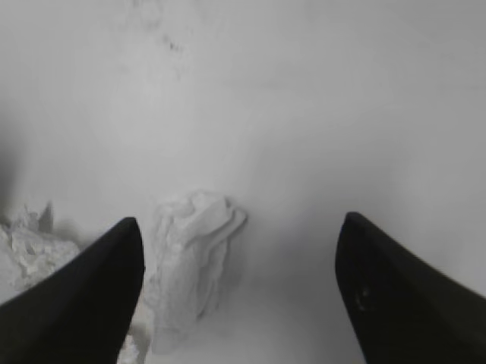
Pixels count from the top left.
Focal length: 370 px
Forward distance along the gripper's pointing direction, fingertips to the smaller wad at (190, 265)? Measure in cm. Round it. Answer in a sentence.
Looking down the gripper's axis, the fingertips are behind the smaller wad at (190, 265) by 5 cm.
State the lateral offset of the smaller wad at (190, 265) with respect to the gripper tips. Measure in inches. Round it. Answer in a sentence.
The lateral shift required before the jaws line up with the smaller wad at (190, 265) is 1 in left.
